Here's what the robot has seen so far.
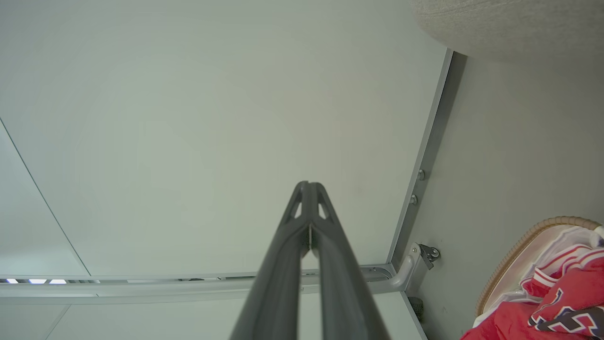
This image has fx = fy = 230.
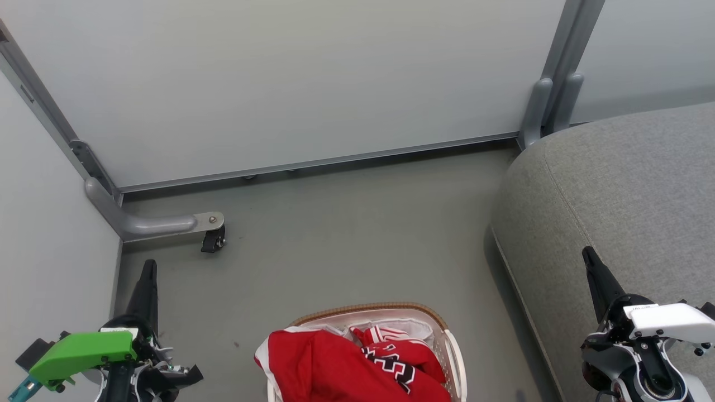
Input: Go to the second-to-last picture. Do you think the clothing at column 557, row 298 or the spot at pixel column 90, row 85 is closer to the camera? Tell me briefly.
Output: The clothing at column 557, row 298.
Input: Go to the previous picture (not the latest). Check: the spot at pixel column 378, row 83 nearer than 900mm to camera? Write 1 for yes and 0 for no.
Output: 1
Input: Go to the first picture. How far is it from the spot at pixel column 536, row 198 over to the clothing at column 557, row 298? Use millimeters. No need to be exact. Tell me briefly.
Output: The distance is about 246mm.
